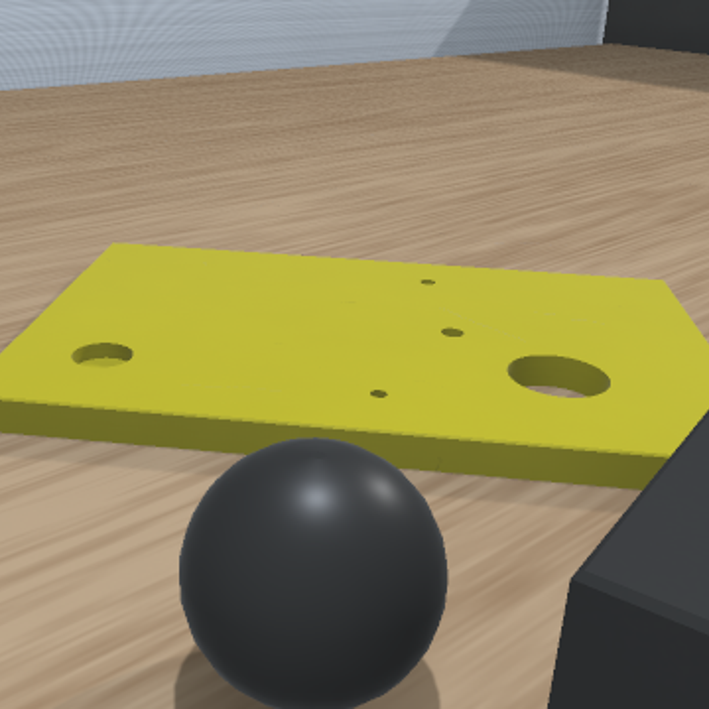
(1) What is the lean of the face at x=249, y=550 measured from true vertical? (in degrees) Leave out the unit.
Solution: 40
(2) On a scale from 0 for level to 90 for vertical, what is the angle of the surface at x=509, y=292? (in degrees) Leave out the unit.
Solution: 0
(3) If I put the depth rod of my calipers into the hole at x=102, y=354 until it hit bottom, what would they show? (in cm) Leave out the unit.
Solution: 0.4
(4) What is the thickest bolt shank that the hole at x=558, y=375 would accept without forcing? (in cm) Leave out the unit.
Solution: 2.5
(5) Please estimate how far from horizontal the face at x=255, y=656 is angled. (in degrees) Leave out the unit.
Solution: 89
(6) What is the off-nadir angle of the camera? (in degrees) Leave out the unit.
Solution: 67
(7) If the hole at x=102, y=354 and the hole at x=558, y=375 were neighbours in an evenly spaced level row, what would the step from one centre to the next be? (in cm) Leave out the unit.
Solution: 11.4
